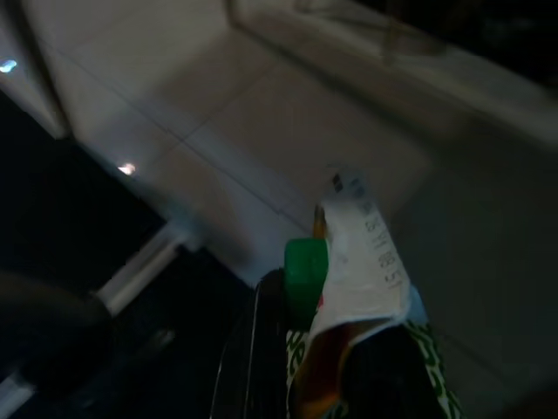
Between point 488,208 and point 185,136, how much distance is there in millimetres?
769

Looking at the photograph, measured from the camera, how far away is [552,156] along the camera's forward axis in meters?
0.835

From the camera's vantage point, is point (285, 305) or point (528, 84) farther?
point (528, 84)

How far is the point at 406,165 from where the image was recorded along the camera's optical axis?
852 mm

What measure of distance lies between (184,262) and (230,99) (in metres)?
0.473

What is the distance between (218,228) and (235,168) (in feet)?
0.538

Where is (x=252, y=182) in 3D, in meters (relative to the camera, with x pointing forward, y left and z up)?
(0.866, 0.068, 0.057)

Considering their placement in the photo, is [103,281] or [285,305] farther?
[103,281]

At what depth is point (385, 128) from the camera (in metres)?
0.897

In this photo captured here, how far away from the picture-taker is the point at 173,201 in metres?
0.858

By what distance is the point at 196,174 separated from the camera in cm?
88.6

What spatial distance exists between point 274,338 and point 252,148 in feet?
2.807

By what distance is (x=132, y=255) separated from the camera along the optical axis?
804mm

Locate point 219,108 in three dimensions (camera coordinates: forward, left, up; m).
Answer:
(0.971, 0.169, 0.267)

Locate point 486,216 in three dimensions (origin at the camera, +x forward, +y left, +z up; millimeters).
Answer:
(798, -472, -25)

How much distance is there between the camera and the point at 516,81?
93.1 cm

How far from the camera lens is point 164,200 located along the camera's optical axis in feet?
2.818

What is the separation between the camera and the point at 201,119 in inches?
37.76

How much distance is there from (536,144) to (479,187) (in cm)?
19.1

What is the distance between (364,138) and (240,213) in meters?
0.367

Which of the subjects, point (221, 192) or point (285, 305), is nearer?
point (285, 305)
